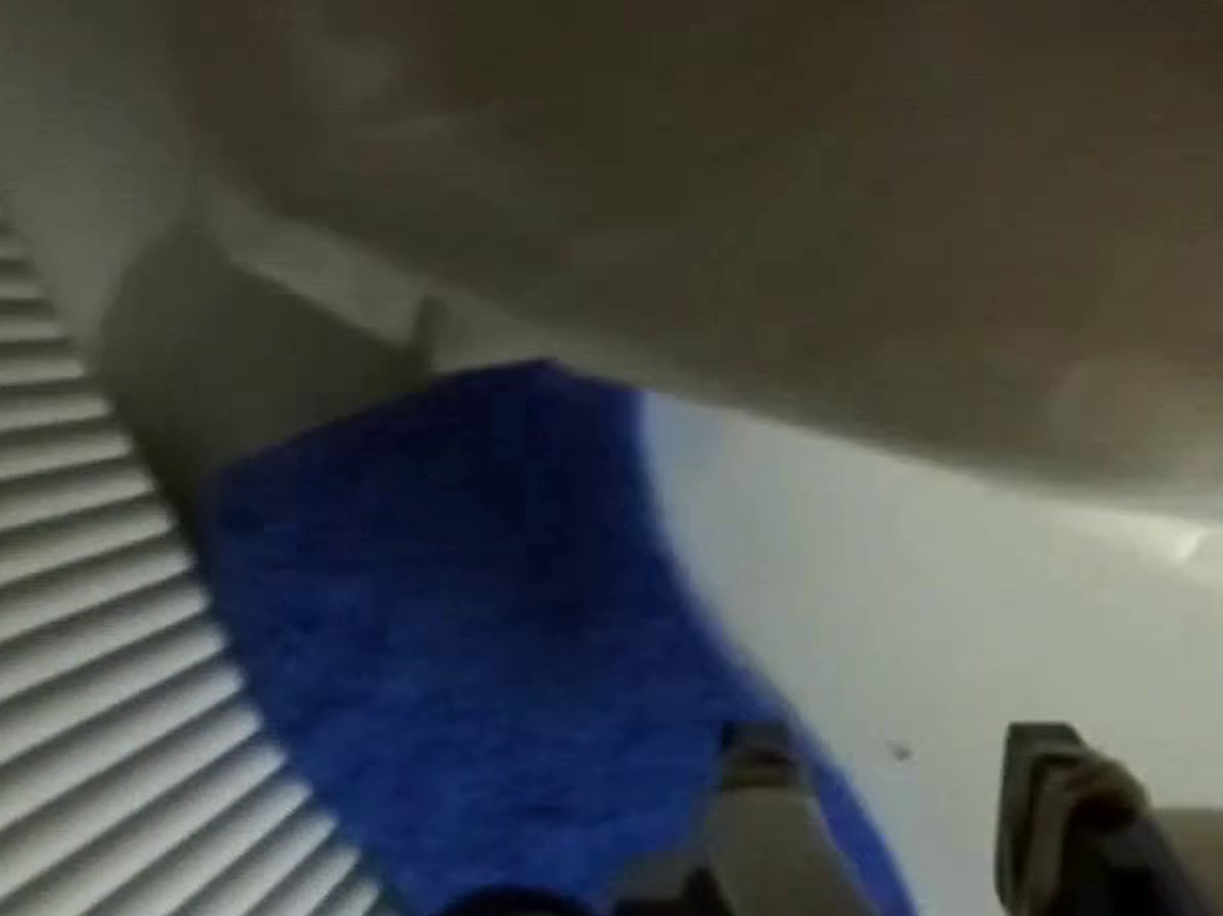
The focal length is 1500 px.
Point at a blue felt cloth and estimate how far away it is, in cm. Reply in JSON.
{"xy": [502, 690], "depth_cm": 20.5}
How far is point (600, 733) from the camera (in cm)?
20.4
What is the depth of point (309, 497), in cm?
20.7
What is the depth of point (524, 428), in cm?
20.2
